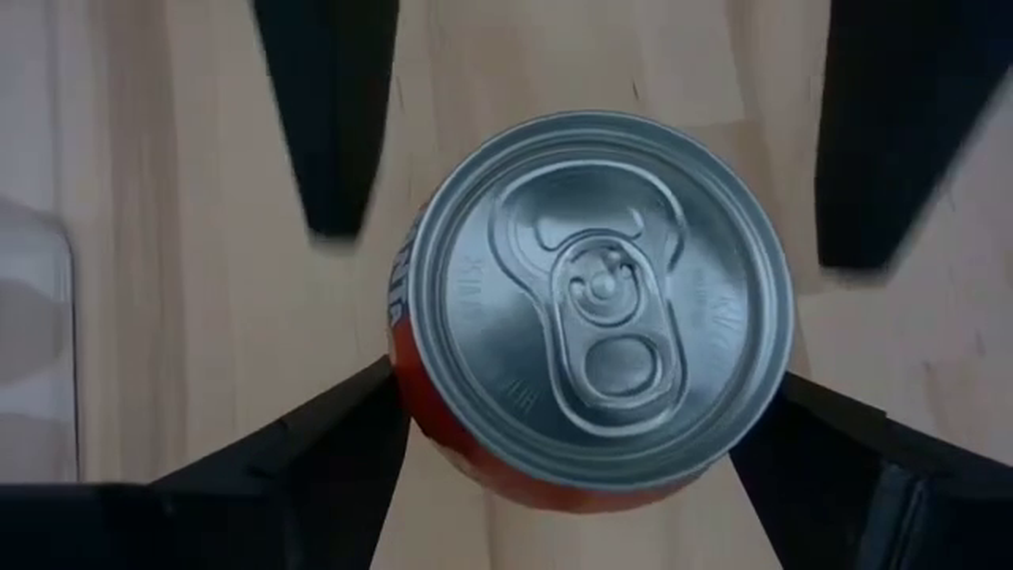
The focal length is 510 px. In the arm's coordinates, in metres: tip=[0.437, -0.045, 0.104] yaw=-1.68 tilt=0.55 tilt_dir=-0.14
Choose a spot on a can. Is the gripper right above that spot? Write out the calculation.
Can: at (592, 319)
Where the gripper would land: (557, 379)
Offset right in the image ≈ 0.001 m
Offset up in the image ≈ 0.007 m
Image right, in the arm's axes = (cos(yaw), sin(yaw)) = (cos(-1.68), sin(-1.68)) = (-0.109, -0.994)
Image up, in the arm's axes = (-sin(yaw), cos(yaw)) = (0.994, -0.109)
Move = offset right × image right + offset up × image up = 0.001 × (-0.109, -0.994) + 0.007 × (0.994, -0.109) = (0.007, -0.002) m
New position = tip + move = (0.437, -0.045) + (0.007, -0.002) = (0.444, -0.047) m
Length of the move = √(0.007² + (-0.002)²) = 0.007 m
Lined up (within 0.02 m)? 0.007 < 0.02, so yes
